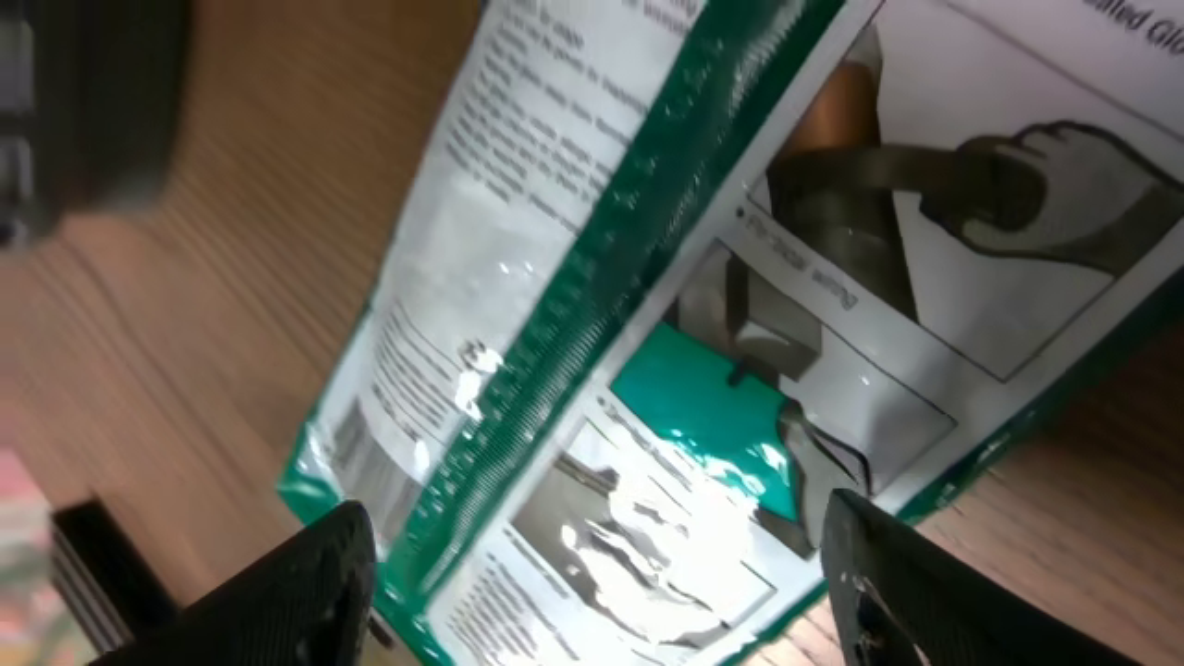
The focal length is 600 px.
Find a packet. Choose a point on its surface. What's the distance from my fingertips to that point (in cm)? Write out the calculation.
Where the fingertips would meet: pixel (585, 550), depth ≈ 9.5 cm
Packet: pixel (716, 315), depth ≈ 11.8 cm
Ahead = object depth − fingertip depth = 11.8 − 9.5 = 2.3 cm
Right of the fingertips ≈ 2.6 cm
Down from the fingertips ≈ -3.8 cm
Straight-line distance = √(ahead² + right² + down²) = √(2.3² + 2.6² + (-3.8)²) = 5.1 cm
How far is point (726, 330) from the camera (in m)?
0.12
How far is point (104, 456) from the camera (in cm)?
33.7
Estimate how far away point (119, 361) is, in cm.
30.0
